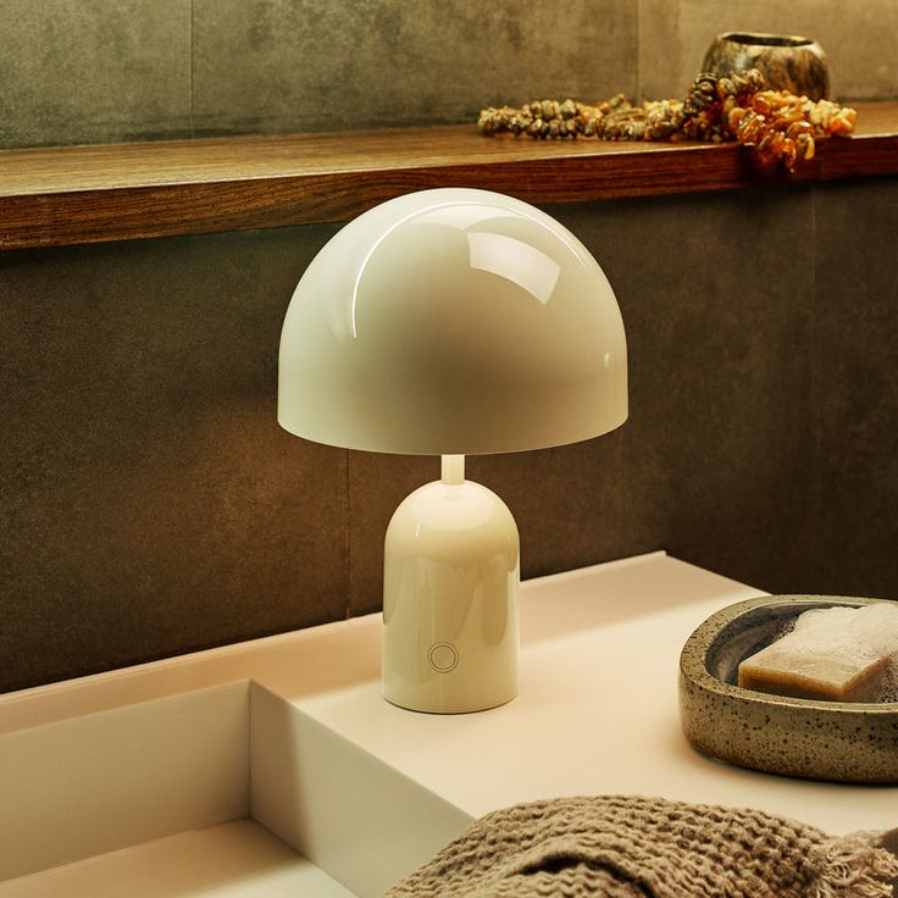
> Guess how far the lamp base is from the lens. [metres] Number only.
1.22
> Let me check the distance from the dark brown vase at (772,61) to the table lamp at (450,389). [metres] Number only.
0.48
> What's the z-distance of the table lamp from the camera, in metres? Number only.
1.14
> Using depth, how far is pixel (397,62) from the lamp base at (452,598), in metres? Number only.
0.48
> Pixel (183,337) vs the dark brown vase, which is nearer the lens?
pixel (183,337)
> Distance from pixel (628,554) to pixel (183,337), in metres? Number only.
0.36
